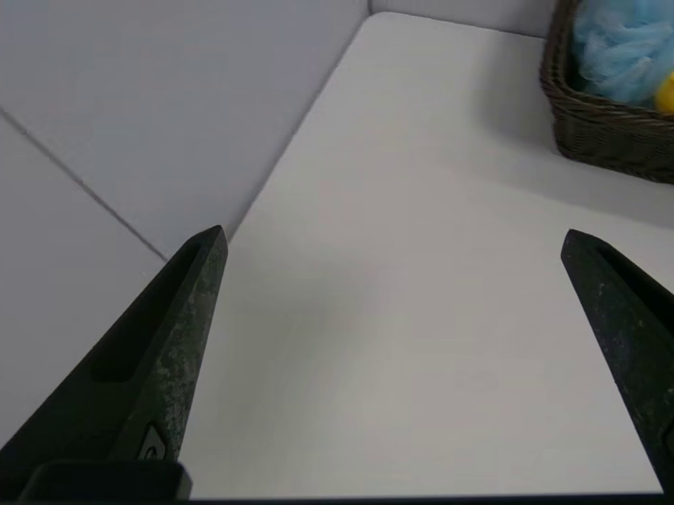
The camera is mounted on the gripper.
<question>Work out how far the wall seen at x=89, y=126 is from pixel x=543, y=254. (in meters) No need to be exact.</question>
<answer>Measured point to point, the wall seen at x=89, y=126 and pixel x=543, y=254 are 0.34 m apart.</answer>
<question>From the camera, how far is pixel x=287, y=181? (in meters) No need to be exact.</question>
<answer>The picture puts pixel x=287, y=181 at a depth of 0.46 m.</answer>
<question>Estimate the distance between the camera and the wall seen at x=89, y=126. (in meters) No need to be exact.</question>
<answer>Measured from the camera, the wall seen at x=89, y=126 is 0.26 m away.</answer>
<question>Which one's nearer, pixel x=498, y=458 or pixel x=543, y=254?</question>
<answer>Out of pixel x=498, y=458 and pixel x=543, y=254, closest to the camera is pixel x=498, y=458.</answer>
